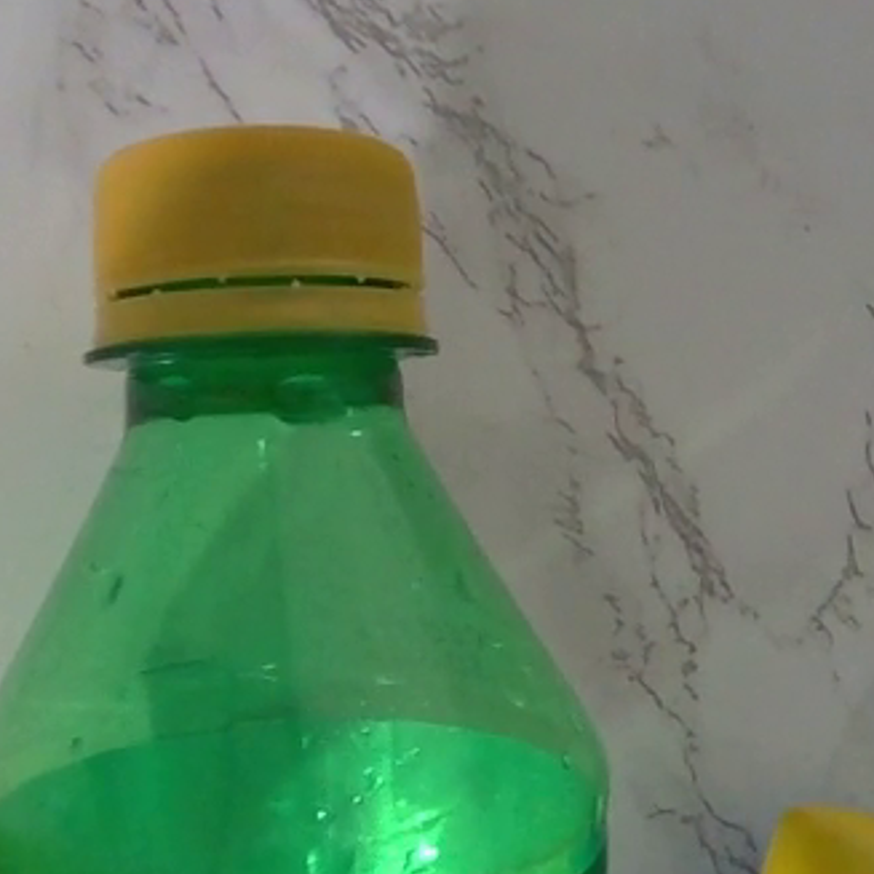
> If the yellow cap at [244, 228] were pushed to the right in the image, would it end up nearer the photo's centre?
Yes
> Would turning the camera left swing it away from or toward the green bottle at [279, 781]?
Toward
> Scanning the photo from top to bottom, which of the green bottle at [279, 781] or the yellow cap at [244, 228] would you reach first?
The yellow cap
